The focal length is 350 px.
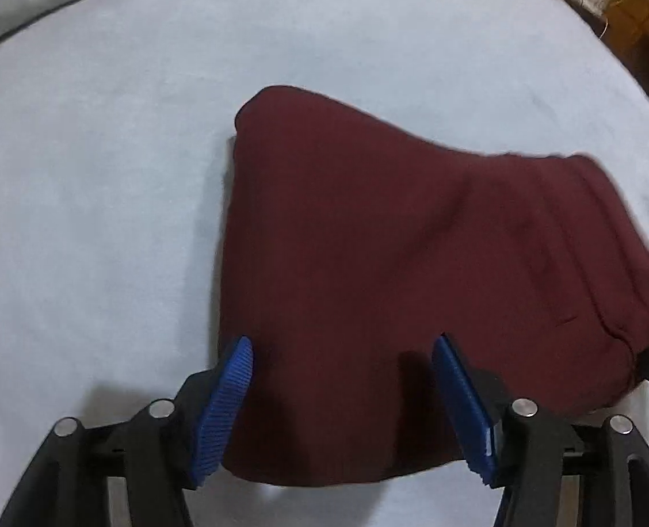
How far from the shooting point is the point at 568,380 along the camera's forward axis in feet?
0.473

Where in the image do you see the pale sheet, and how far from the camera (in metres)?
(54, 229), 0.183 metres

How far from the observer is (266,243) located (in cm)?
16.0

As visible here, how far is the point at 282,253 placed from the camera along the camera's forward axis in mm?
157

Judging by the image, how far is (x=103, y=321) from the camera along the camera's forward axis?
6.62 inches

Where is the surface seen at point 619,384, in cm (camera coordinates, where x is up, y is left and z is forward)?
(-7.2, -16.7, 14.1)

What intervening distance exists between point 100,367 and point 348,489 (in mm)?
143

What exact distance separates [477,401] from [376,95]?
0.284 m

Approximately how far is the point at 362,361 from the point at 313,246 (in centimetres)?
5.6

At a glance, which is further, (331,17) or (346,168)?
(331,17)

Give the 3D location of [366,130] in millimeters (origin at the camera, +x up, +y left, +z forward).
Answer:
(80, -25, 204)

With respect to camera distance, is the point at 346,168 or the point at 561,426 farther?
the point at 346,168

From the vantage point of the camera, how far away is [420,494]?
6.06 inches

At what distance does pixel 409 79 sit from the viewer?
0.318m

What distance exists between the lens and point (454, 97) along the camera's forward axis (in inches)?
12.55

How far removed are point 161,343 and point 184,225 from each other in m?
0.073

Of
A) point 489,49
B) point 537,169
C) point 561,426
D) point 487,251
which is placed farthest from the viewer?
point 489,49

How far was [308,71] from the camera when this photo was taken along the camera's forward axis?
0.968 feet
